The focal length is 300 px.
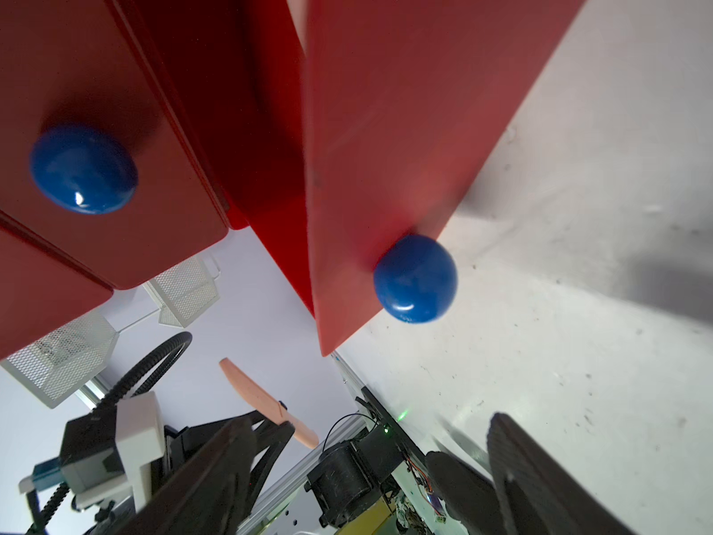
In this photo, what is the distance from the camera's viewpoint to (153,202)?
0.158 meters

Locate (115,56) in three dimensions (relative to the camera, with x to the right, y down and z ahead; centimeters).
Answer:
(-8.4, -6.9, 10.6)

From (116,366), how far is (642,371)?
72.7cm

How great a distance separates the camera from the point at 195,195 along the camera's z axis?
17.0 cm

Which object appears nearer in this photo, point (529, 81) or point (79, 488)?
point (529, 81)

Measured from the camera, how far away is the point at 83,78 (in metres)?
0.105

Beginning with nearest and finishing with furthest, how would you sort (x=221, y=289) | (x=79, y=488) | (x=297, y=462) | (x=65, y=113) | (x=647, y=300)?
(x=647, y=300) → (x=65, y=113) → (x=79, y=488) → (x=221, y=289) → (x=297, y=462)

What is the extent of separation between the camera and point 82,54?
101 millimetres

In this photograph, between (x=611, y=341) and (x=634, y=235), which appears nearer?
(x=634, y=235)

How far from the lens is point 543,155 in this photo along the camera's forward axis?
8.4 cm

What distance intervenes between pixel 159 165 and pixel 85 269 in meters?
0.072

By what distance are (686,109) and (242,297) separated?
2.227 feet

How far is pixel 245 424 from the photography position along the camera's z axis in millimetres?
95

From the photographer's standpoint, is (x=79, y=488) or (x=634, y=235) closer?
(x=634, y=235)

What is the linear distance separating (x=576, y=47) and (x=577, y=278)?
0.201 ft

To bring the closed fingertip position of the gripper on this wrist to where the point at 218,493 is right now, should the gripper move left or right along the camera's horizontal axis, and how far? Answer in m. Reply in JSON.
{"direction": "left", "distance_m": 0.039}

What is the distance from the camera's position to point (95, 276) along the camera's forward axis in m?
0.173

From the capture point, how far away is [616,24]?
0.190 feet

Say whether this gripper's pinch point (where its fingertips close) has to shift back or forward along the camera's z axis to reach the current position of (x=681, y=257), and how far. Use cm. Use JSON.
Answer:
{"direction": "back", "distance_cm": 2.7}

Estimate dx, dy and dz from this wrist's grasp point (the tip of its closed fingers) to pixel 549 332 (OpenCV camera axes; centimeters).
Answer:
(7.2, -2.5, 1.9)

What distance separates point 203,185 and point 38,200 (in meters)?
0.064

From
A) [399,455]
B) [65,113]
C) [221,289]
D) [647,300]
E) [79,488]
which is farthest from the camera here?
[221,289]

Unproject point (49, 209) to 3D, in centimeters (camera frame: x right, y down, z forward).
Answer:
(-13.0, -2.3, 13.1)

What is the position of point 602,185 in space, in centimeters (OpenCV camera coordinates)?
(6.3, -2.0, 7.5)

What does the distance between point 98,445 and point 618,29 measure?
0.271 metres

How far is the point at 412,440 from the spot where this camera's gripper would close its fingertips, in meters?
0.394

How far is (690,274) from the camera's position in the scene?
0.069 meters
